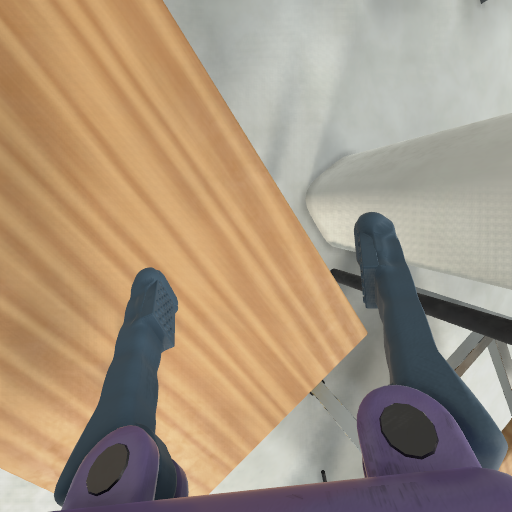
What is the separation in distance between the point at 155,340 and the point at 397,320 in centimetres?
9.2

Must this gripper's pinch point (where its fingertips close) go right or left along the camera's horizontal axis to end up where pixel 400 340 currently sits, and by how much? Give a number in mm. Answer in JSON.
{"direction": "right", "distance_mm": 37}

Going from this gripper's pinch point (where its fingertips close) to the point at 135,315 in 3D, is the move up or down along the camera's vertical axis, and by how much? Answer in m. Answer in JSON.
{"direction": "down", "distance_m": 0.022}

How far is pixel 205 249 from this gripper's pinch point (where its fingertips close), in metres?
0.354

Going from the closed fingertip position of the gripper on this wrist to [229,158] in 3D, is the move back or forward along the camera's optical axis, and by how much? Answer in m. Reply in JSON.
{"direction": "forward", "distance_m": 0.324}

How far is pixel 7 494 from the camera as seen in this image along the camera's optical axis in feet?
3.594

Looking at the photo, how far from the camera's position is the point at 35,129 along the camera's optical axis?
35.7cm

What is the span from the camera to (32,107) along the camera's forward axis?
0.351m

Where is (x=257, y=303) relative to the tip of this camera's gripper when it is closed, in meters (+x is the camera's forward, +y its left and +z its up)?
(0.402, -0.002, -0.099)

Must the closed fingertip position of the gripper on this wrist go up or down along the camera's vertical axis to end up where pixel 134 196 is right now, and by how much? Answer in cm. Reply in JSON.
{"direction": "up", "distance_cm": 10.3}

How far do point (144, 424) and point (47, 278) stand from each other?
0.438 meters

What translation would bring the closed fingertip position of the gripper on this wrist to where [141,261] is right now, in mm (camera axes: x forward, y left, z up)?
(304, 203, -6)

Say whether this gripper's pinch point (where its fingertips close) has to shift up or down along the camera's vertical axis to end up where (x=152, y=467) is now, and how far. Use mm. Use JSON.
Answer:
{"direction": "down", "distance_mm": 44}

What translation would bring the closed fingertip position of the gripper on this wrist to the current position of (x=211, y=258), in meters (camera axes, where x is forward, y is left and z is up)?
(0.347, 0.087, -0.001)

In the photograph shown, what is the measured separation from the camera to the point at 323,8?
1.183 m

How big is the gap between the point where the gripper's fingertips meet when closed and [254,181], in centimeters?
37.9

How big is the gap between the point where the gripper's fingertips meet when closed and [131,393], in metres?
0.081

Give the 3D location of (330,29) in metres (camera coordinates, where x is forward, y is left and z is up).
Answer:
(1.214, -0.363, 1.104)

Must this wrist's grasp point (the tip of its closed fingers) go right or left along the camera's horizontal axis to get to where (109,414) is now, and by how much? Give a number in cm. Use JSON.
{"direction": "left", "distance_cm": 4.2}

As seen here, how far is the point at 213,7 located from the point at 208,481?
1.611 metres
